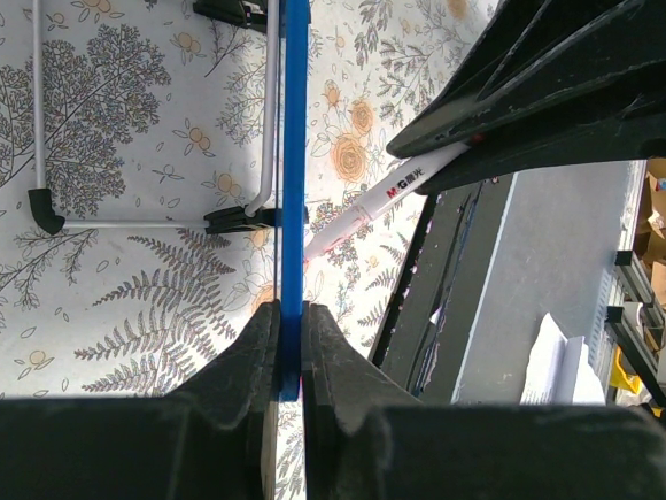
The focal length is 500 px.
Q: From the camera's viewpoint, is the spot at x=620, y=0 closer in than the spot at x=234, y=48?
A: Yes.
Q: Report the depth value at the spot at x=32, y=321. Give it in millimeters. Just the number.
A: 249
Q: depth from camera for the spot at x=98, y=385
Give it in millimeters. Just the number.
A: 272
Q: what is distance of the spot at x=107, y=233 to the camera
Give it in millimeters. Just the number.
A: 278
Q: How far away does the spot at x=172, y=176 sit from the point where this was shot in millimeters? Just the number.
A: 308
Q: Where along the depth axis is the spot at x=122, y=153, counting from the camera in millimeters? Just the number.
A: 285
